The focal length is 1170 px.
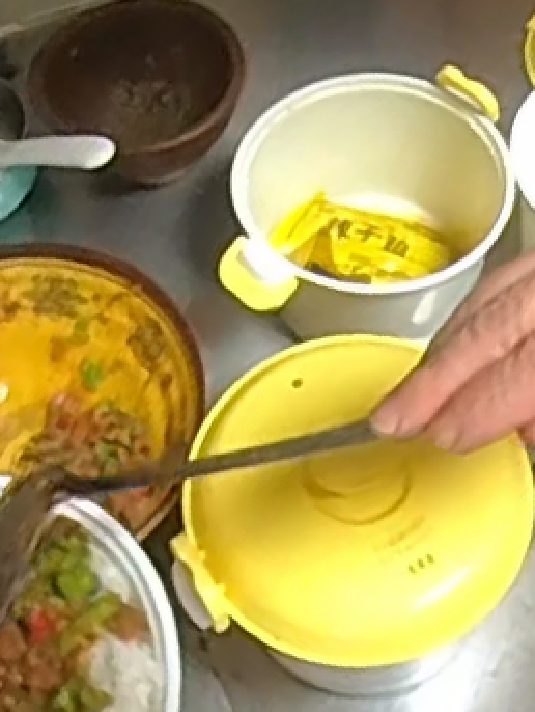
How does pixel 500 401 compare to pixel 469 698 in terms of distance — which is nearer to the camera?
pixel 500 401

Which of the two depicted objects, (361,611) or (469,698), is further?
(469,698)

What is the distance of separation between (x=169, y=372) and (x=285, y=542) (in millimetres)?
188

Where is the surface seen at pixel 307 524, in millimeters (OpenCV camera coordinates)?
(20, 80, 581)

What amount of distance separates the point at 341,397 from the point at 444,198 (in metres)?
0.251

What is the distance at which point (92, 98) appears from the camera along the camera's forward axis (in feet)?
2.958

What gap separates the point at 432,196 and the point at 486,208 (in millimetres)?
39

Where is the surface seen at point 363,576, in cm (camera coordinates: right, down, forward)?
(4.6, 10.3, 57.1)

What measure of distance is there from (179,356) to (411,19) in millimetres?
449

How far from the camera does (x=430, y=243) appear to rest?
0.805 metres

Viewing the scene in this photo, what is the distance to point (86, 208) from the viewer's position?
0.885 meters

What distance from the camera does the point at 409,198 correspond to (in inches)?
32.55

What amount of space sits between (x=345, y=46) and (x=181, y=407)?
44.9cm

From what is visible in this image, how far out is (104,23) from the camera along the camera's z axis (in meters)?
0.866

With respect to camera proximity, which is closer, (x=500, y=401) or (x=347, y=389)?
(x=500, y=401)

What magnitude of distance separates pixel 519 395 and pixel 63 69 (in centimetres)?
62.8

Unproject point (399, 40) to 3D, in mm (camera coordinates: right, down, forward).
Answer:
(118, -284, 1030)

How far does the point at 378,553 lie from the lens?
1.880ft

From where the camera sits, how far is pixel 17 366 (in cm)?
77.6

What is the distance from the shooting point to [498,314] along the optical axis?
36.5cm

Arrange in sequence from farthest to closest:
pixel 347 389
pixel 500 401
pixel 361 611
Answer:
pixel 347 389 > pixel 361 611 > pixel 500 401

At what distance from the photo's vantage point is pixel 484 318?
36.8 cm

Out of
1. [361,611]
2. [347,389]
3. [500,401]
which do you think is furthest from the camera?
[347,389]
